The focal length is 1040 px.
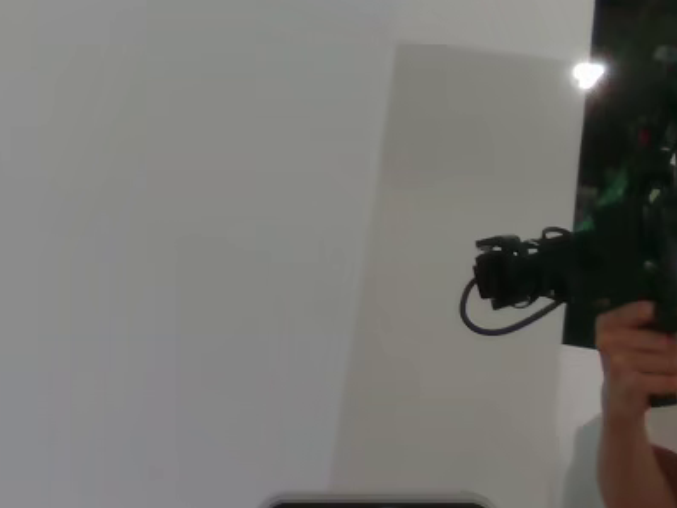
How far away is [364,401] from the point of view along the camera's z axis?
68.31 inches

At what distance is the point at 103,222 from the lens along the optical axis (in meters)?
0.845

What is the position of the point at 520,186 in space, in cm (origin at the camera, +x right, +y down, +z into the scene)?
(32.0, -11.9, 187.2)

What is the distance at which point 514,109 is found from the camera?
1.924 m

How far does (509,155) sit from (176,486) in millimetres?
1236

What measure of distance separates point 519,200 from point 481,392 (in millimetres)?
353

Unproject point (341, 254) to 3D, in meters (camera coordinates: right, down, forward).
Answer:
(0.003, 0.001, 0.863)

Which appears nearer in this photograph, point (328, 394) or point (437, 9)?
point (328, 394)

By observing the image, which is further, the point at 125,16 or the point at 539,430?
the point at 539,430

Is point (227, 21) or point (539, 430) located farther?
point (539, 430)

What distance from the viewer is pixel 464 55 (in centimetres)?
196.1

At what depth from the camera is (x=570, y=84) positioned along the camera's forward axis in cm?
194.3

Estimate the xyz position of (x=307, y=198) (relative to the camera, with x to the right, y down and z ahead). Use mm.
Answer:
(-26, -47, 875)

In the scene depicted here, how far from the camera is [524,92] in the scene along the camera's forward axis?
1.935 meters

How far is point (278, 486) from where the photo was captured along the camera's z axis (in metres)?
0.796

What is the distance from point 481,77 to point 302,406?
4.090 feet

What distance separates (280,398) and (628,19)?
13.759 ft

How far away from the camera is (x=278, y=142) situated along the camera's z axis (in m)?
0.888

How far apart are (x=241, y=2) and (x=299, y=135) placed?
139mm

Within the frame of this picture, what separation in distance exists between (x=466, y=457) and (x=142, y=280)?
1002 mm

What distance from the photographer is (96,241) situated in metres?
0.840
